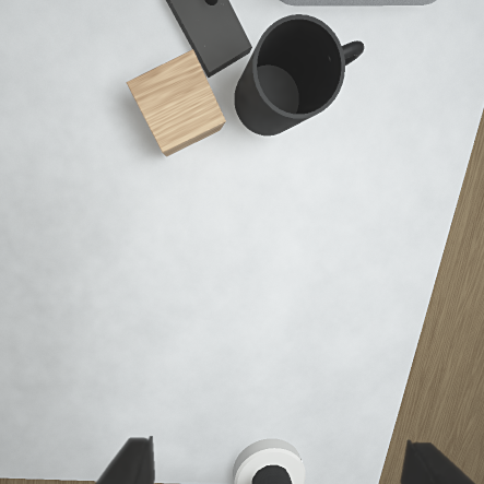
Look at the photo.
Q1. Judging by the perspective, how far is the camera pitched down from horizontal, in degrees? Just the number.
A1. 77

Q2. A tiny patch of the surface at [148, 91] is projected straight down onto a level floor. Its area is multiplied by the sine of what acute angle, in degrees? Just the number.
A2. 90

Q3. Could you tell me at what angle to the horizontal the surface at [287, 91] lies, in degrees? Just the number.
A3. 0

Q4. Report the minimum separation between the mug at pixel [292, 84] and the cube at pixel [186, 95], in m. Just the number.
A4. 0.022

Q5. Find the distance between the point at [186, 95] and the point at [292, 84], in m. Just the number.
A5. 0.122

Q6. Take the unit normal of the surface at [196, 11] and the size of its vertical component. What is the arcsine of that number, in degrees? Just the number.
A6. 90

